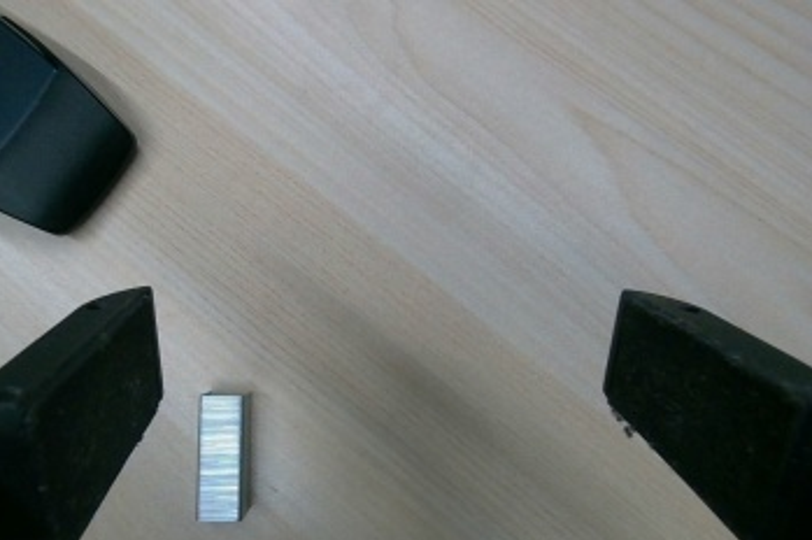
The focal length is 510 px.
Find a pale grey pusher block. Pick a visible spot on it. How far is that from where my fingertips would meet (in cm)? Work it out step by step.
Where the fingertips would meet: at (378, 308), depth ≈ 11.2 cm
Pale grey pusher block: at (222, 496), depth ≈ 13.7 cm
Forward = object depth − fingertip depth = 13.7 − 11.2 = 2.5 cm
Right of the fingertips ≈ -4.1 cm
Down from the fingertips ≈ 5.3 cm
Straight-line distance = √(forward² + right² + down²) = √(2.5² + (-4.1)² + 5.3²) = 7.2 cm
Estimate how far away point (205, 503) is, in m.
0.137
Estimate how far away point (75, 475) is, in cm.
6.7
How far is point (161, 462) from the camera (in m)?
0.149
